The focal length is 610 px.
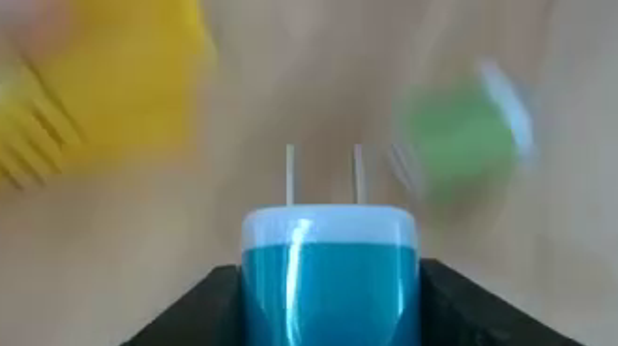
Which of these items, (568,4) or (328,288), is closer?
(328,288)

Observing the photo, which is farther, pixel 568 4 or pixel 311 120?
pixel 568 4

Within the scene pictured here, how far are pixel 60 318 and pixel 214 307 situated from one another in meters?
0.11

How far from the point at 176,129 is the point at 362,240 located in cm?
11.6

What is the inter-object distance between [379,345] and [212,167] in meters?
0.12

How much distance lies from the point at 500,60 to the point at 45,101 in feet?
0.52

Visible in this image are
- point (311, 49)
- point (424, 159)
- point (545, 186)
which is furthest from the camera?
point (311, 49)

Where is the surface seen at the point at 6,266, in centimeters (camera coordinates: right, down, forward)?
(-9.5, 2.9, 18.3)

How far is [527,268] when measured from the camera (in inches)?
7.33

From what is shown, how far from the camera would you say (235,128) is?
21.1cm

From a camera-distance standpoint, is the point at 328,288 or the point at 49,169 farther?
the point at 49,169

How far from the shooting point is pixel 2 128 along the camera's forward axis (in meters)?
0.16

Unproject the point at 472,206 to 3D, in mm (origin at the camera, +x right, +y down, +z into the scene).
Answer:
(52, 11, 197)

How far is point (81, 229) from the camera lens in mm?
191

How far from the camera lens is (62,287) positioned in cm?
18.1

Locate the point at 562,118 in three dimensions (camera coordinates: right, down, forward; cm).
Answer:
(8.7, -1.9, 21.4)

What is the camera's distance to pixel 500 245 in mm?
190

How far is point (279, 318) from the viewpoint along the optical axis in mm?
88

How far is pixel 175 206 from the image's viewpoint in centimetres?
19.5

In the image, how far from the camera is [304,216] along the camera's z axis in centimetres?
9.3

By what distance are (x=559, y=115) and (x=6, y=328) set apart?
0.19 m

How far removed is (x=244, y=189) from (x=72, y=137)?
56 millimetres

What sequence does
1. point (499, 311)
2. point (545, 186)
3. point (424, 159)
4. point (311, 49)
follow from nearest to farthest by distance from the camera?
point (499, 311), point (424, 159), point (545, 186), point (311, 49)
